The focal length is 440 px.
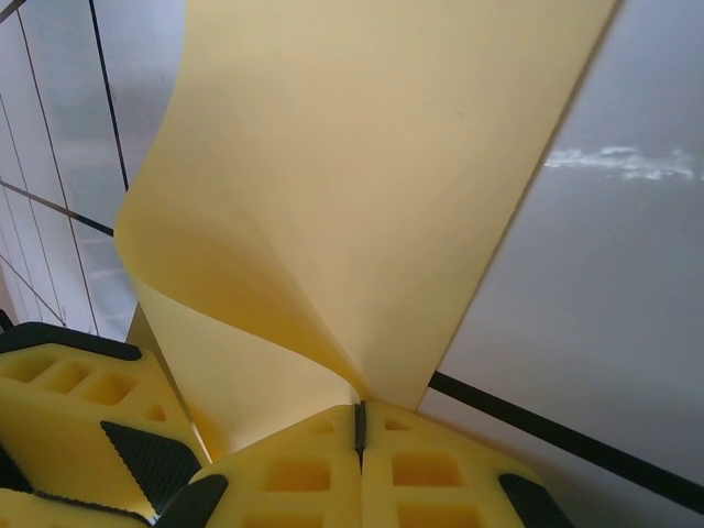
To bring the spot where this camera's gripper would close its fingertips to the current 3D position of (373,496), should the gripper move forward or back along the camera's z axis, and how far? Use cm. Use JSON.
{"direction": "back", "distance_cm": 3.5}

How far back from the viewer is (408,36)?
6.5 centimetres

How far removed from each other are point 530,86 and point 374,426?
0.060m

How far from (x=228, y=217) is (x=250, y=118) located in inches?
1.00

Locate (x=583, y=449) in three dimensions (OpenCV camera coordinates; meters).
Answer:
(0.034, 0.026, 0.062)

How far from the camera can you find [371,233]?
0.264 feet

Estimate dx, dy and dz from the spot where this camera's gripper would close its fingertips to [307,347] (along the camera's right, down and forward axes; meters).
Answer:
(-0.012, -0.017, 0.006)

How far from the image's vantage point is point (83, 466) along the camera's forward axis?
106 millimetres

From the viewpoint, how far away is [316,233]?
0.090 metres

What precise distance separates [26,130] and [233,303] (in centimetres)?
23.9

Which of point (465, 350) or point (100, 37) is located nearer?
point (465, 350)

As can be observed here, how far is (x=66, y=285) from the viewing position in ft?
0.958

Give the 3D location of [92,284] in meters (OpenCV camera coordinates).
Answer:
(-0.144, 0.009, 0.240)

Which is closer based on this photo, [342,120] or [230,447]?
[342,120]

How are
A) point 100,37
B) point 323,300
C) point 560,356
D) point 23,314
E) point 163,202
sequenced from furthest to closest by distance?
point 23,314 > point 100,37 > point 163,202 > point 323,300 > point 560,356

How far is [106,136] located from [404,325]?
0.148 meters

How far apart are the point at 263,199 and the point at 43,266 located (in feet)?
1.072

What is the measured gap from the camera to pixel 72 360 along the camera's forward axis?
0.113m

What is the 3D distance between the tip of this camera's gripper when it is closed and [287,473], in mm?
25

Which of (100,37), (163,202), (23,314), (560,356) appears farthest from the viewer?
(23,314)

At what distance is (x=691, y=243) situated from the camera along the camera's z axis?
48 millimetres

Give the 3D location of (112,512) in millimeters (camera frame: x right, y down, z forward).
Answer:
(-44, 44, 79)

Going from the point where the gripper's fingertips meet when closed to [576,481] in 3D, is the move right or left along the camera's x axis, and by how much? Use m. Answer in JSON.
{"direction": "right", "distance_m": 0.032}

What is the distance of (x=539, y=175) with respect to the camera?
0.187 feet

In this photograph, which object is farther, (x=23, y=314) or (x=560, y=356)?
(x=23, y=314)

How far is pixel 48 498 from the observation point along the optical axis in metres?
0.078
